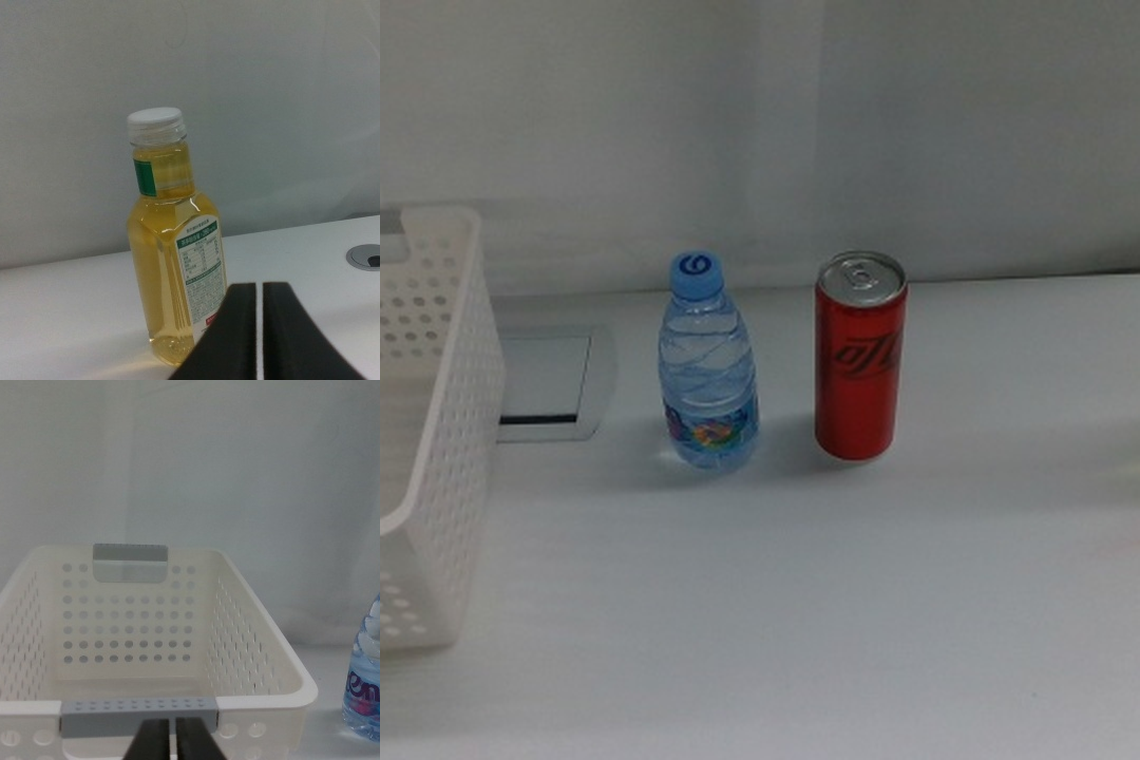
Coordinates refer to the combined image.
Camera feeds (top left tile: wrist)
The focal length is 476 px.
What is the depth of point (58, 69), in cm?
51.1
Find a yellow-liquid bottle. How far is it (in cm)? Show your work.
Pixel: (174, 248)
Opposite edges: (129, 241), (221, 231)
Size in the image = √((221 − 129)² + (241 − 231)²) = 93 px
Real size ≈ 6.8 cm
Depth = focal length × real size ÷ size in the image = 476 × 6.8 ÷ 93 = 34.8 cm
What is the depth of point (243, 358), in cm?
8.2
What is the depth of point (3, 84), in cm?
50.6
